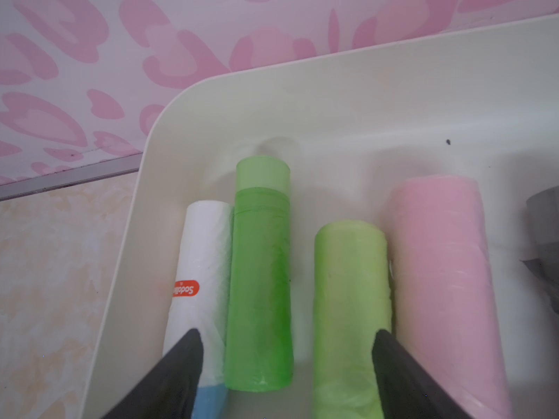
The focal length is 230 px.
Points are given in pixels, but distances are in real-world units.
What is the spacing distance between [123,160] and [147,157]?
158mm

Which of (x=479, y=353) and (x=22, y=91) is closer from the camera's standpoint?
(x=479, y=353)

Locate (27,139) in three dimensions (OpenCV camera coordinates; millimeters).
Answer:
(-286, -75, 276)

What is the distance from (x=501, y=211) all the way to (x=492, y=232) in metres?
0.017

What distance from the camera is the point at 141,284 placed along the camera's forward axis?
0.156m

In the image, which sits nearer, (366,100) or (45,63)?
(366,100)

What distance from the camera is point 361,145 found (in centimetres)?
20.1

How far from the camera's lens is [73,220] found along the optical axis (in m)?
0.272

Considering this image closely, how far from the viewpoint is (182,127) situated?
184 millimetres

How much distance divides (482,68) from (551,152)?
0.087m

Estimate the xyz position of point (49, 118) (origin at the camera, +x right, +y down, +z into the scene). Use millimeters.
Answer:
(-236, -88, 249)

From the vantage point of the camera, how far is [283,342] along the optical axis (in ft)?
0.477

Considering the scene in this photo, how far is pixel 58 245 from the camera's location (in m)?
0.266

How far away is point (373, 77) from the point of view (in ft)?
0.514

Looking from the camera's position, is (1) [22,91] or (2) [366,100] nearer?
(2) [366,100]

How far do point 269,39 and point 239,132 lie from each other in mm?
72

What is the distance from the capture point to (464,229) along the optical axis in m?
0.129
